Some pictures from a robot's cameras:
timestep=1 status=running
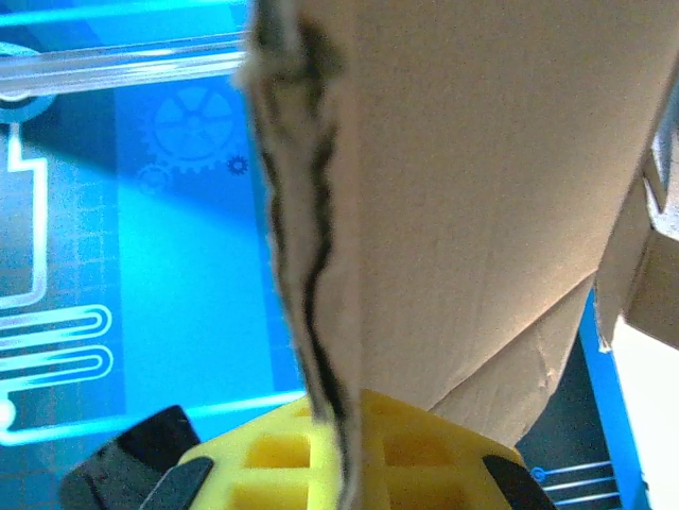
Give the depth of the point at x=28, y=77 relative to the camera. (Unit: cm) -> approximately 58.8 centimetres
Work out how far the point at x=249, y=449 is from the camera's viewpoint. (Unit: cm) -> approximately 6.8 centimetres
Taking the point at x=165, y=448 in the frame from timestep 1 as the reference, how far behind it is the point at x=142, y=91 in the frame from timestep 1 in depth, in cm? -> approximately 40.0 centimetres
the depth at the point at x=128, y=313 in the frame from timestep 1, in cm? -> approximately 55.0 centimetres
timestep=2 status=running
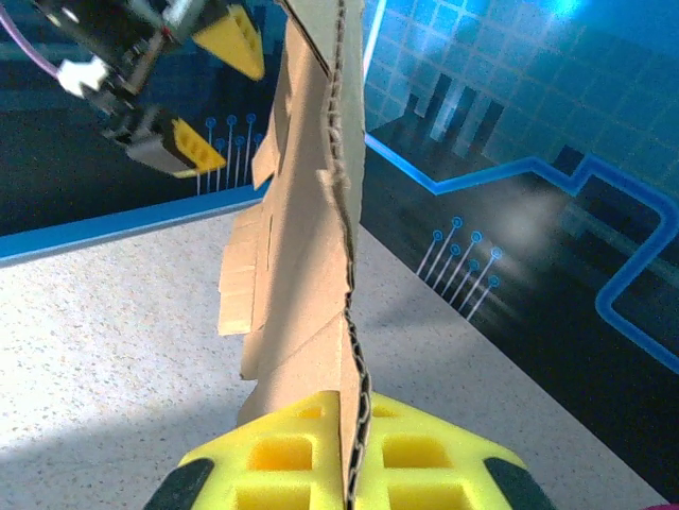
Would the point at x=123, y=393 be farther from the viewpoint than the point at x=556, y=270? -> nope
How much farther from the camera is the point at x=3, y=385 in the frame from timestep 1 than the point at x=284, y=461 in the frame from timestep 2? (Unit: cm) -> 45.4 centimetres
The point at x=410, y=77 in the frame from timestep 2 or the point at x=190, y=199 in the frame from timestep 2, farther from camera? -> the point at x=190, y=199 in the frame from timestep 2
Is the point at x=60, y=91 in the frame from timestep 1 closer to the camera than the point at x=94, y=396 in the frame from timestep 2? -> nope
